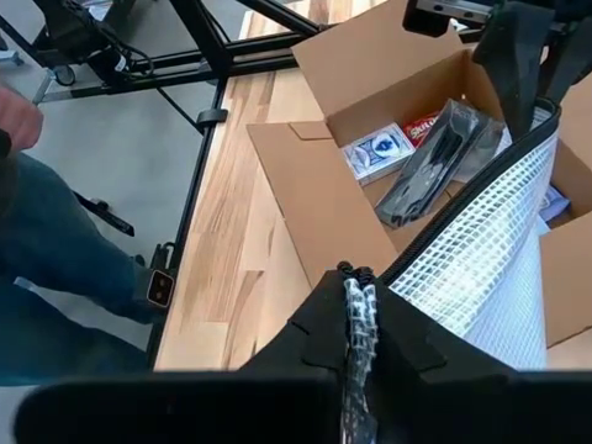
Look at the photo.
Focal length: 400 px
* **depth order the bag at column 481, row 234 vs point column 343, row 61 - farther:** point column 343, row 61
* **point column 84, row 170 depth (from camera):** 213.1 cm
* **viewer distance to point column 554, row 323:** 32.2 cm
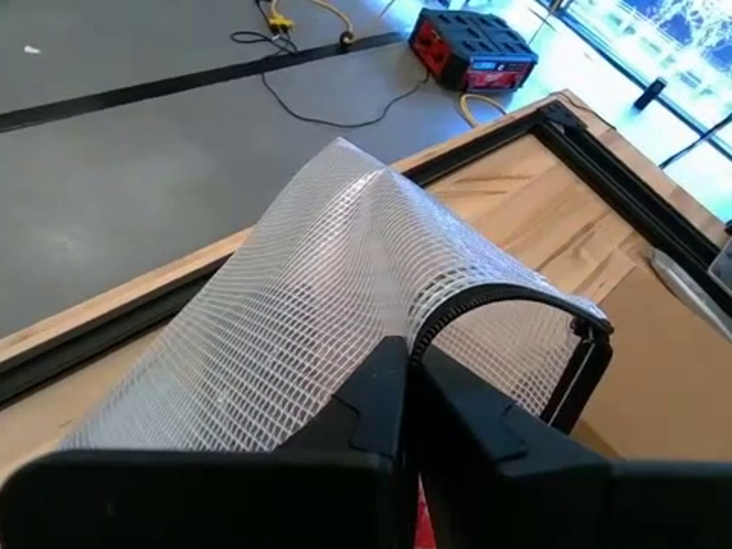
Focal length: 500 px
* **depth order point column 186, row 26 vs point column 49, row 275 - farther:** point column 186, row 26
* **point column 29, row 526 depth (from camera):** 3.6 cm
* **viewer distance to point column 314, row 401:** 11.8 cm
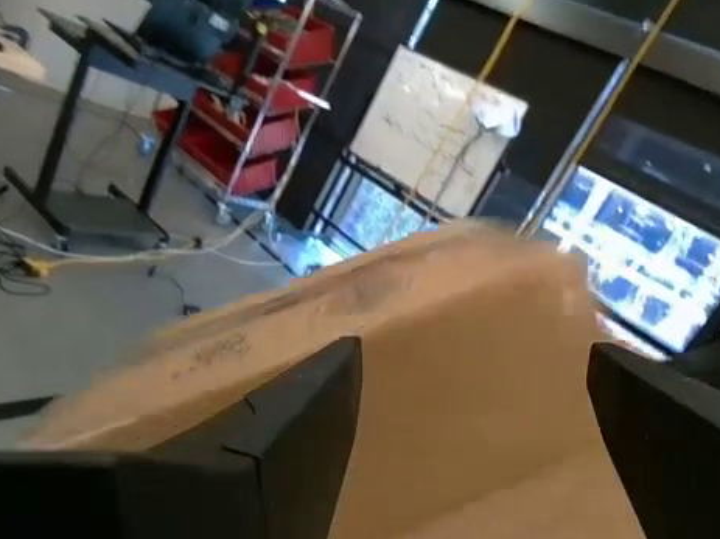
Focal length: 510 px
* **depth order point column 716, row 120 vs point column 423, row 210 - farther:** point column 423, row 210
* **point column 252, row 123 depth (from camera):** 343.3 cm
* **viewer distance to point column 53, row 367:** 178.4 cm
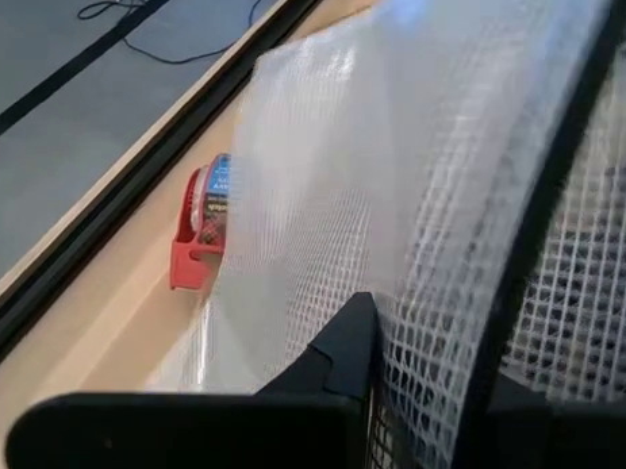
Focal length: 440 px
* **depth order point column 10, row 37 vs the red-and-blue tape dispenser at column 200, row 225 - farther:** point column 10, row 37
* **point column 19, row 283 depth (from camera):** 29.1 cm
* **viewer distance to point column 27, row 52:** 154.2 cm
